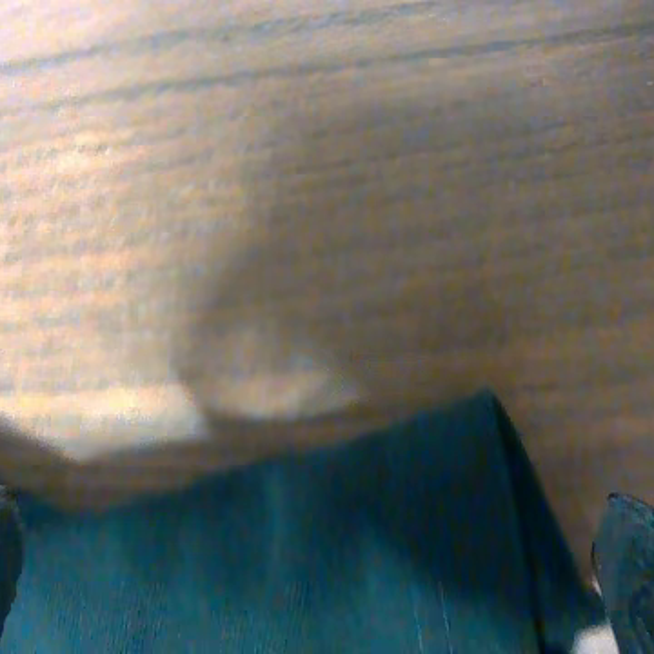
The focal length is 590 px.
gripper-frame in-plane TCP move to the cloth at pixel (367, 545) (mm) = right 11 / down 9
the cloth forward separation from the gripper tips along the gripper's pointing direction (mm) = 8
